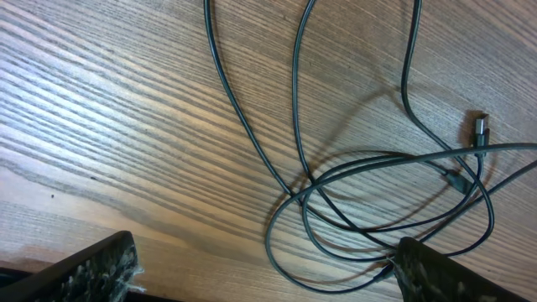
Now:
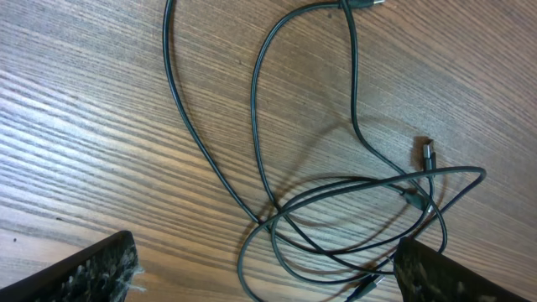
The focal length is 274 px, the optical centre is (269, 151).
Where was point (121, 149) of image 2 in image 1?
[155, 109]
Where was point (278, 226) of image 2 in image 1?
[310, 200]
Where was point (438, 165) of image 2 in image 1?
[489, 144]
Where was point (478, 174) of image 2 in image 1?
[535, 156]
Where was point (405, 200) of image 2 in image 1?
[447, 180]
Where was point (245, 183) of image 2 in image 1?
[279, 151]
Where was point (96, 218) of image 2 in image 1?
[128, 180]
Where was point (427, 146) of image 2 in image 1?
[481, 121]
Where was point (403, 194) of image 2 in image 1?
[445, 174]
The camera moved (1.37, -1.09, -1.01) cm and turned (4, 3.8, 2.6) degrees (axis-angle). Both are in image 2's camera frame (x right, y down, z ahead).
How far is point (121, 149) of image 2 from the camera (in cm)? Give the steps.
Match in image 1: (155, 109)
Lens distortion: small
Without the rotation = (155, 109) rotated by (-4, -3.8, -2.6) degrees = (133, 133)
Parallax in y = 133 - 149 = -16 px
Pixels from centre = 133 - 151 = -18 px
Depth = (focal length · move down - pixels from centre · move ahead) / parallax = (274 · (-1.09) - (-18) · (-1.01)) / (-16) = (-298.66 - 18.18) / (-16) = -316.84 / (-16) = 19.8 cm
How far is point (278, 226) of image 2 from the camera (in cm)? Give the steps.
Match in image 1: (310, 200)
Lens distortion: small
Without the rotation = (310, 200) rotated by (-4, -3.8, -2.6) degrees = (295, 218)
Parallax in x = 295 - 278 = 17 px
Pixels from centre = 295 - 269 = 26 px
Depth = (focal length · move right - pixels from centre · move ahead) / parallax = (274 · 1.37 - 26 · (-1.01)) / 17 = (375.38 - (-26.26)) / 17 = 401.64 / 17 = 23.6 cm
